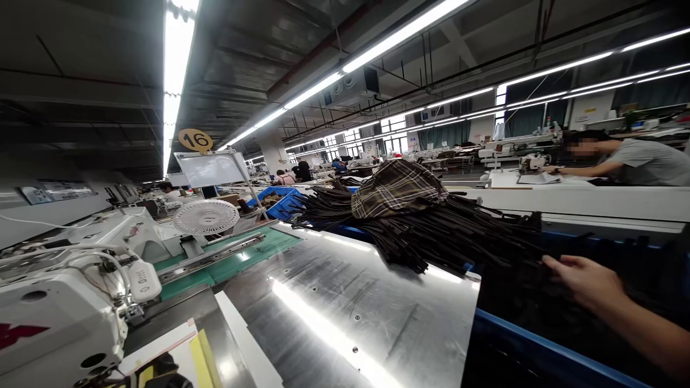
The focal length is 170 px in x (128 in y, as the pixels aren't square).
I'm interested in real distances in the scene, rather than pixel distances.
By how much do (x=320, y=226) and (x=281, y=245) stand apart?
0.800 ft

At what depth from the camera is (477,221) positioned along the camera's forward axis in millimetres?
605

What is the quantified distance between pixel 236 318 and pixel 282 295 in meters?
0.10

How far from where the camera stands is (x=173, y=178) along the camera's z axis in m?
2.33

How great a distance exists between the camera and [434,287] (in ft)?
1.23

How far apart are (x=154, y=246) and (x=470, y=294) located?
1019 millimetres

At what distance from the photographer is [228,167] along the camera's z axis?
0.93 metres

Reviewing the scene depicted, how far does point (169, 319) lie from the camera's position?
13.92 inches

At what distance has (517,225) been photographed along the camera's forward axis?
692 mm

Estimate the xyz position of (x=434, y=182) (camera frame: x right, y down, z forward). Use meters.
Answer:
(0.320, -0.054, 0.653)

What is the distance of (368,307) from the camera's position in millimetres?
336

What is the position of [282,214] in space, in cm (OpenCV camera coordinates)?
(-50.4, 22.4, 136.8)

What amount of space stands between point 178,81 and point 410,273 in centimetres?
260.0

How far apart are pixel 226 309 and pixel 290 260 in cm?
19.8

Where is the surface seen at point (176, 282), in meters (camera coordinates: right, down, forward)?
(-0.506, 0.354, 0.490)

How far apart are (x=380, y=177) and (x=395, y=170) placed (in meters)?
0.08

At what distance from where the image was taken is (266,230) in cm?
82.6

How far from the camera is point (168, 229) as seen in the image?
0.75 metres
